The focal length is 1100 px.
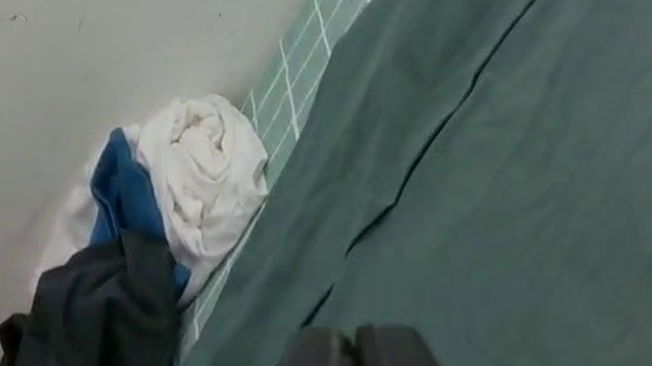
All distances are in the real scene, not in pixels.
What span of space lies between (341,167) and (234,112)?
0.836 feet

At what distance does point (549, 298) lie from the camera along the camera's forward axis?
0.381 metres

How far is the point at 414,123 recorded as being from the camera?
0.521 metres

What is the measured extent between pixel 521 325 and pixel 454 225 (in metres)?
0.075

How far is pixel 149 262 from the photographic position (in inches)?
29.96

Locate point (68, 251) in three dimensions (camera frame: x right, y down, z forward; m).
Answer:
(-0.204, 0.054, 0.880)

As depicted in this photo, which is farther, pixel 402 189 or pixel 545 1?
pixel 402 189

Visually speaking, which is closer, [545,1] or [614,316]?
[614,316]

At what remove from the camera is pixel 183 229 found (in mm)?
766

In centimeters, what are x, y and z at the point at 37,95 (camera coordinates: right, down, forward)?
(-21.7, -6.6, 82.6)

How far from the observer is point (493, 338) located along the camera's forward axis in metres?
0.402

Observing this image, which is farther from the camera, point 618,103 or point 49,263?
point 49,263

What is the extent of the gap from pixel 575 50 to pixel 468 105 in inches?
2.85

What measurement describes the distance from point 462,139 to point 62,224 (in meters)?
0.492

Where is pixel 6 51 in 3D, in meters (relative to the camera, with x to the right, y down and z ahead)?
(-0.233, -0.096, 0.801)

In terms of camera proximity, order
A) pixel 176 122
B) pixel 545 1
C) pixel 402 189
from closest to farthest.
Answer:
1. pixel 545 1
2. pixel 402 189
3. pixel 176 122

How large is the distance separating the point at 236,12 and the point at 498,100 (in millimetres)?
390

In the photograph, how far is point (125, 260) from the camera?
76.5 cm

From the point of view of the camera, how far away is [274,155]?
72.5cm

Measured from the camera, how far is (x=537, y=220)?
404 millimetres

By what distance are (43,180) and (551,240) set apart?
0.567 metres

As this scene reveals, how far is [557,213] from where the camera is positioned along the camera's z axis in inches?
15.55

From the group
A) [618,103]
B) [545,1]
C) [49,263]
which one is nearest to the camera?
[618,103]
